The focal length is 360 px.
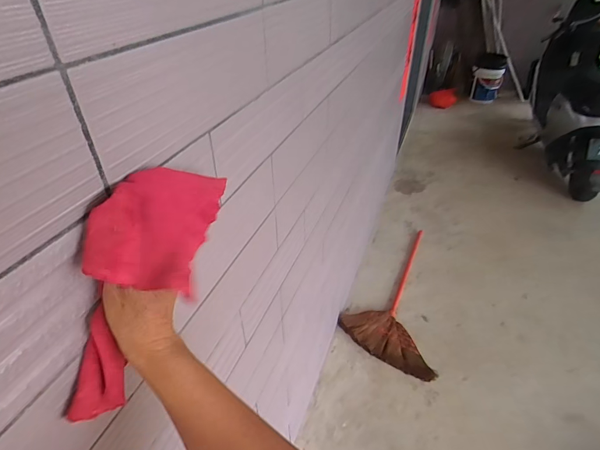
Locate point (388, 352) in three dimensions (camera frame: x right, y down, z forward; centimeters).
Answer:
(36.3, 52.3, 149.9)

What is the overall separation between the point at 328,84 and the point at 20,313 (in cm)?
69.6

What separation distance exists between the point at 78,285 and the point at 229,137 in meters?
0.246

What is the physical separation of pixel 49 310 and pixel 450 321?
1.563 meters

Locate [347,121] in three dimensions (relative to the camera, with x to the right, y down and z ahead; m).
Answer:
(0.130, -0.284, 1.002)

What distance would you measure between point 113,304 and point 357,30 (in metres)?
0.884

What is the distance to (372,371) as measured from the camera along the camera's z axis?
144.0 centimetres

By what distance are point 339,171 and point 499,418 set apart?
107.8 centimetres

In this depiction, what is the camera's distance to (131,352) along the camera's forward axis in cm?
28.2

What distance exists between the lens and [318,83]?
28.13 inches

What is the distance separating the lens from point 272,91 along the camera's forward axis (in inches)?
21.34

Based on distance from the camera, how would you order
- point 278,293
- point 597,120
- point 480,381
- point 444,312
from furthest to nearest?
point 597,120 > point 444,312 > point 480,381 > point 278,293

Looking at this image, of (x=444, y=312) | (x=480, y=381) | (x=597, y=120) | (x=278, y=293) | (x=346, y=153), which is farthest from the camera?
(x=597, y=120)

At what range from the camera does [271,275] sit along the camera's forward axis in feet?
2.300

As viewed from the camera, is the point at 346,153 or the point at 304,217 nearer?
the point at 304,217

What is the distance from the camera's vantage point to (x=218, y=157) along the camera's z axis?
17.39 inches

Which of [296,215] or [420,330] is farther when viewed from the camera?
[420,330]

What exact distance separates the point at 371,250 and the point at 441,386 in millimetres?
741

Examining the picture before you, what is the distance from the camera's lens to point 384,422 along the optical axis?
4.177 ft

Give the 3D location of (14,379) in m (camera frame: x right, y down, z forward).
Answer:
(-0.198, 0.107, 0.253)

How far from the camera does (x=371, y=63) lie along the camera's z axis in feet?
3.745

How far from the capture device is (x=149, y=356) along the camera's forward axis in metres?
0.283

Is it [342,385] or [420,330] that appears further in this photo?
[420,330]
